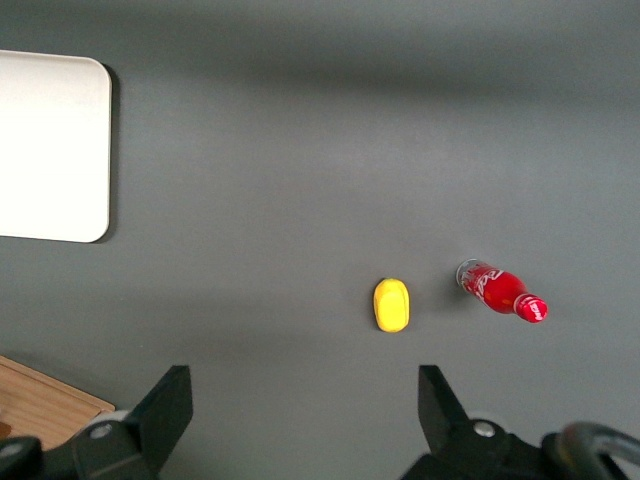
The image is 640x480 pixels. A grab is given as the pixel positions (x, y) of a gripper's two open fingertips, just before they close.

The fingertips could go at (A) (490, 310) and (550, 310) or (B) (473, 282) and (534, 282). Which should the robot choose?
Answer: A

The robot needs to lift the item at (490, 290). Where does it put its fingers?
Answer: [[503, 327], [534, 275]]

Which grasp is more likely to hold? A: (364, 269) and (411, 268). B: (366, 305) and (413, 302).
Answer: B

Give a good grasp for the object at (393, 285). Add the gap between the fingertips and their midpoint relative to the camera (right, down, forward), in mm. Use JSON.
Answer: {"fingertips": [[366, 303], [412, 302]], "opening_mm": 68, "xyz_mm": [96, 93, 574]}

